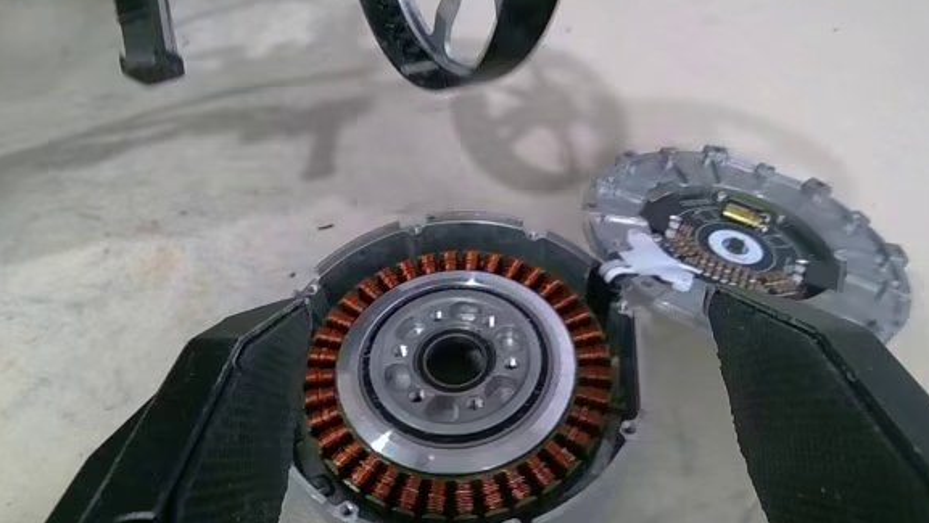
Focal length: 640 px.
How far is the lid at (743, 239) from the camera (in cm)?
16.3
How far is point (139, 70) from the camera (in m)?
0.149
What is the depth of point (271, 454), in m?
0.082
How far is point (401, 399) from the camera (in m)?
0.126
